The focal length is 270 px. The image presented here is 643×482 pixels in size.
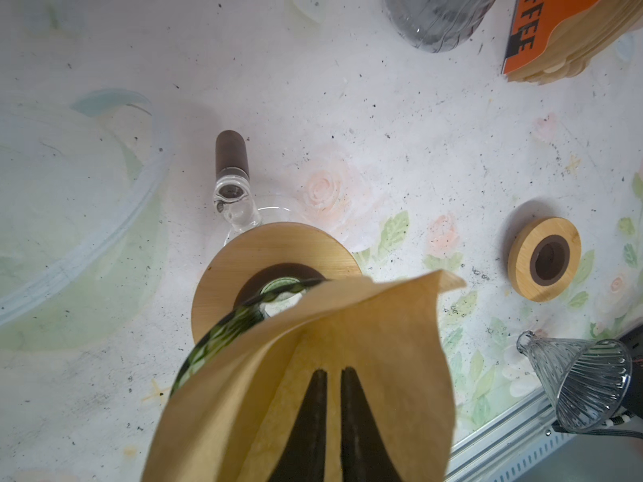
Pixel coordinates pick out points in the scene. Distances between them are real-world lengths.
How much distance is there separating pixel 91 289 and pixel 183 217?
3.81 inches

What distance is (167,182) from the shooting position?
0.798ft

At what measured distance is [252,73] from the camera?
23.8 cm

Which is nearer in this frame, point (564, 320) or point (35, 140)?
point (35, 140)

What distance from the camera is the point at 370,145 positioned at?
0.270 m

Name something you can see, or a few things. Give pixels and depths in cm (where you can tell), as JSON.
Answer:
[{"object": "tan coffee filter", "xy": [376, 326]}, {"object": "handle", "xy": [229, 151], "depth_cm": 18.4}, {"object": "collar", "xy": [251, 254], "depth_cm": 14.7}, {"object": "orange pack", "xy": [545, 29], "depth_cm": 24.0}]

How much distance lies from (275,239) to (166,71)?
182mm

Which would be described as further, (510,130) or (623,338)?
(623,338)

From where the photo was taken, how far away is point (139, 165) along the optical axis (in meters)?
0.237

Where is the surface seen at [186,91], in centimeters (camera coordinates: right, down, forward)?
(-11.3, -11.8, 23.1)

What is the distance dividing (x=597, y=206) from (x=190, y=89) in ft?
1.656

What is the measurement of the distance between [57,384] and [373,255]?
31.5cm

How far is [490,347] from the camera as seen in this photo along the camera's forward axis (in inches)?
14.10

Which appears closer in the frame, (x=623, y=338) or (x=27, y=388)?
(x=27, y=388)

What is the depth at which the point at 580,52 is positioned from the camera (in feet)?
0.808

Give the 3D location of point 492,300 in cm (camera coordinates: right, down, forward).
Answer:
(22.2, 7.2, 34.2)

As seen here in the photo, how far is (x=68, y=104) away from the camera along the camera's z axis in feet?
0.718

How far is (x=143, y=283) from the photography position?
0.257 m
